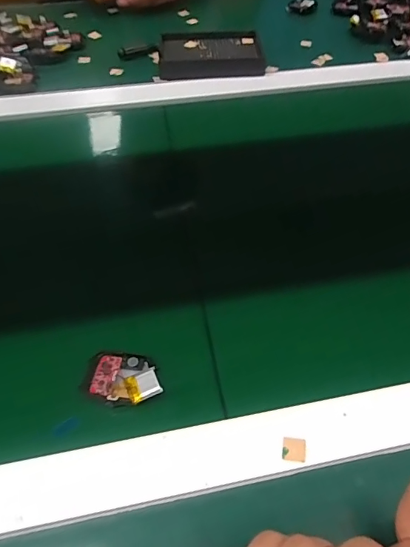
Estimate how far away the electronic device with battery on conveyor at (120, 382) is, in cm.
31.3
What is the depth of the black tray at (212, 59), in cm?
62.0
